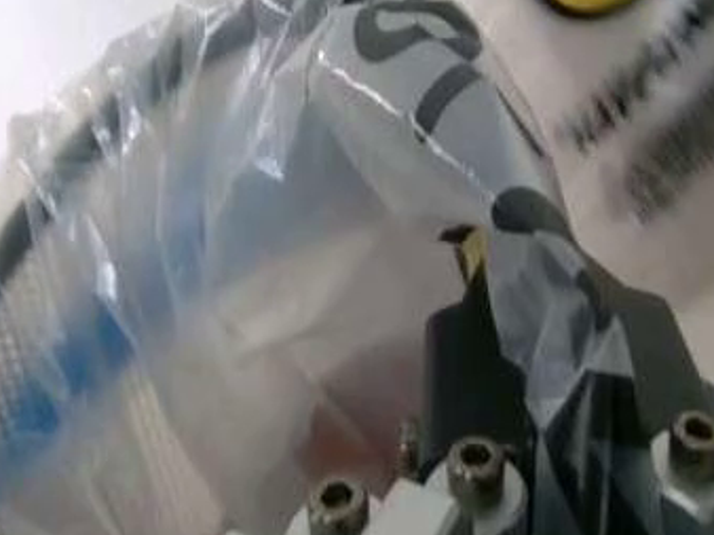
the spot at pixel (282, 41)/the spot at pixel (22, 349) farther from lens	The spot at pixel (22, 349)
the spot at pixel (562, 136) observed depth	43 cm
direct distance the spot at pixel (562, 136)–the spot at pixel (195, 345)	31 cm
